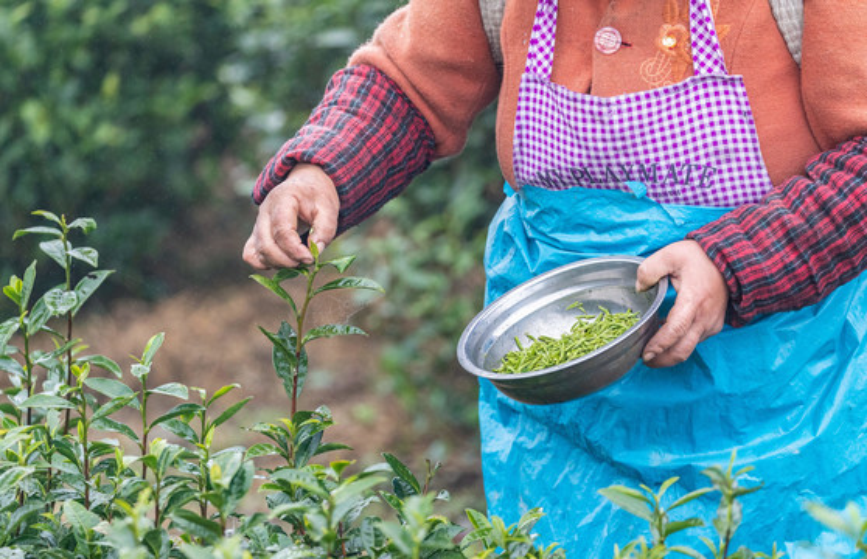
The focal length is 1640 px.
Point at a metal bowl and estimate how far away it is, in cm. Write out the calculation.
Location: (558, 320)
Edge pixels: (463, 367), (667, 288)
Size in pixels = √((667 - 463)² + (367 - 288)²) = 219 px
Physical size ≈ 22.1 cm
Distance from the camera = focal length × physical size / size in pixels = 1640 × 22.1 / 219 = 165.5 cm
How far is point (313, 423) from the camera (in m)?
1.43
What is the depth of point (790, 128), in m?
1.62
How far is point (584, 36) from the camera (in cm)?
171.1
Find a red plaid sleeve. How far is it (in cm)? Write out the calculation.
Location: (358, 143)
Edge pixels: (257, 202), (415, 109)
Size in pixels = √((415 - 257)² + (202 - 109)²) = 183 px
Physical size ≈ 20.6 cm
Distance from the camera = focal length × physical size / size in pixels = 1640 × 20.6 / 183 = 184.6 cm
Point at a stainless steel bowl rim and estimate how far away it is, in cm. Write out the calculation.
Location: (541, 280)
Edge pixels: (459, 357), (667, 277)
Size in pixels = √((667 - 459)² + (357 - 277)²) = 223 px
Physical size ≈ 21.5 cm
Distance from the camera = focal length × physical size / size in pixels = 1640 × 21.5 / 223 = 158.1 cm
